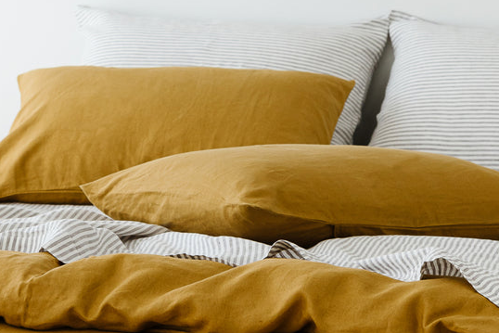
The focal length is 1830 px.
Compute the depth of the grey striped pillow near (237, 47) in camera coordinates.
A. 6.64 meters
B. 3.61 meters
B. 3.61 meters
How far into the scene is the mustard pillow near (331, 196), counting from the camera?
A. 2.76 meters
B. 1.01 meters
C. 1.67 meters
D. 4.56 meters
A. 2.76 meters
